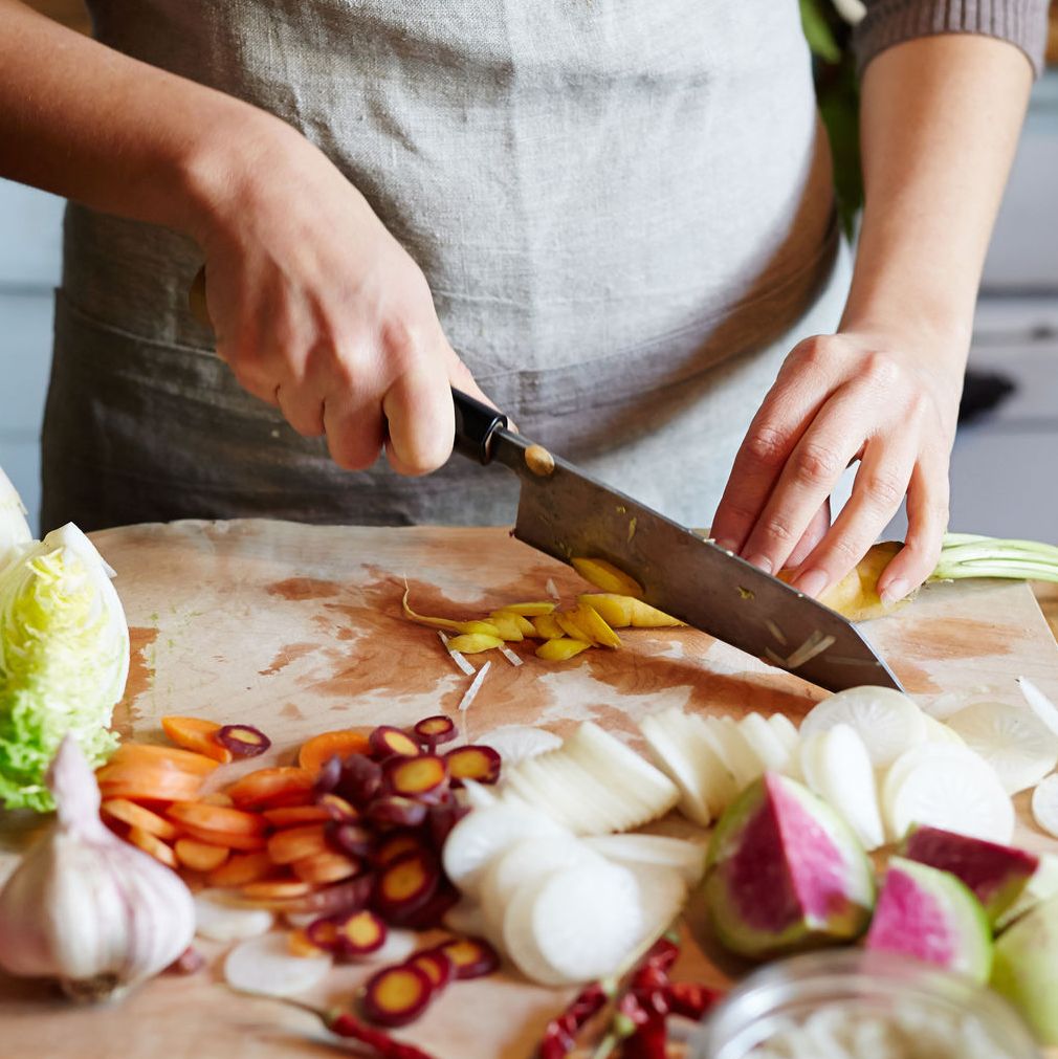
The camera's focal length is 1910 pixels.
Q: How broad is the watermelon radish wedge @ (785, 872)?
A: Approximately 2 inches.
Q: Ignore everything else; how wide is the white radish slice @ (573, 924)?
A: Roughly 2 inches.
